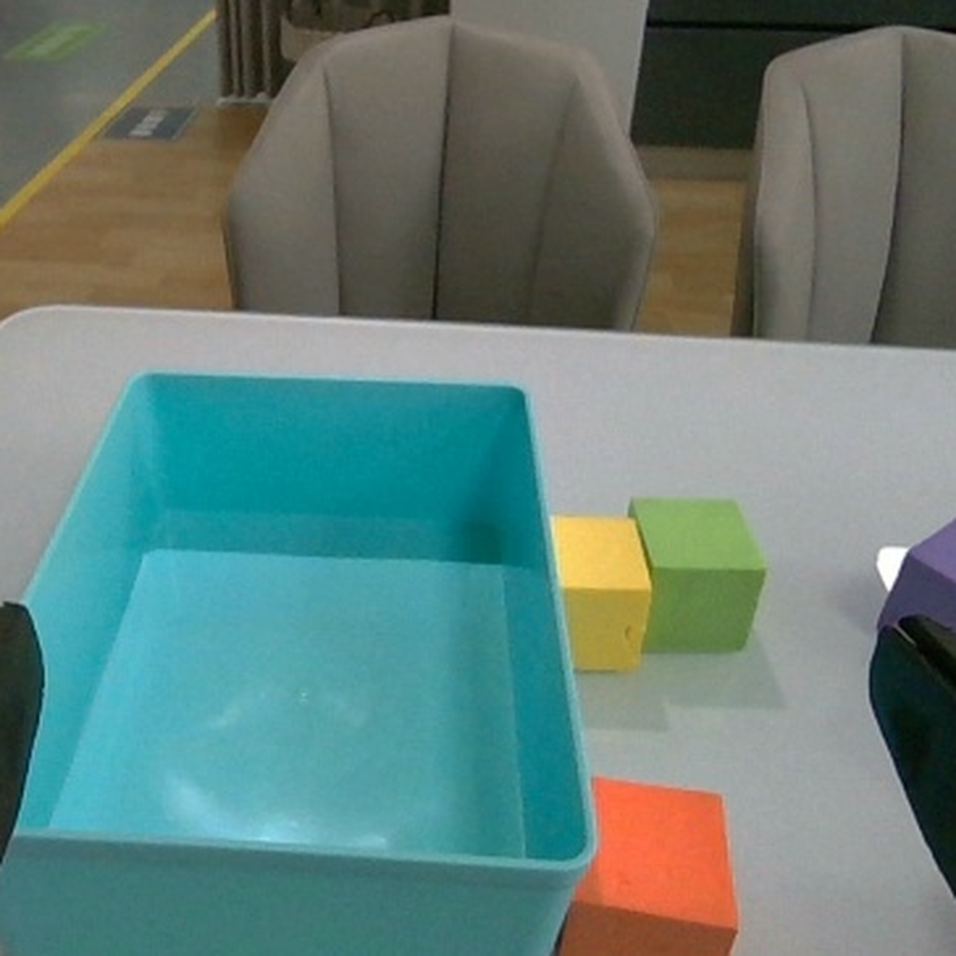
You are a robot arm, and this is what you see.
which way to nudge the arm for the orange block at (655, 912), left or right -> Right
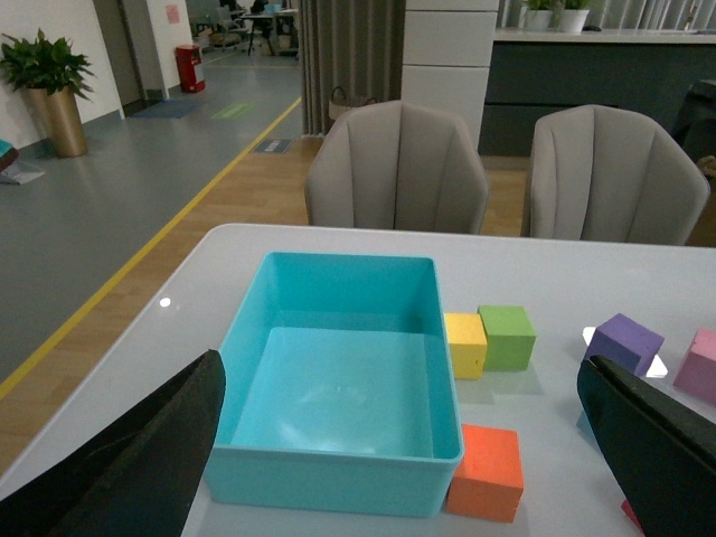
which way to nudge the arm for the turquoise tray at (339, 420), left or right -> Left
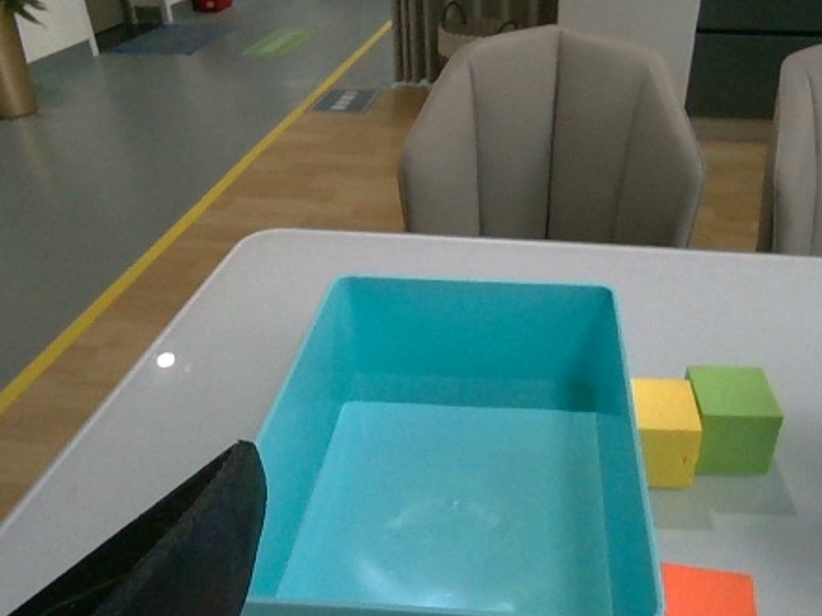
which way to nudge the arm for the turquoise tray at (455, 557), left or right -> Left
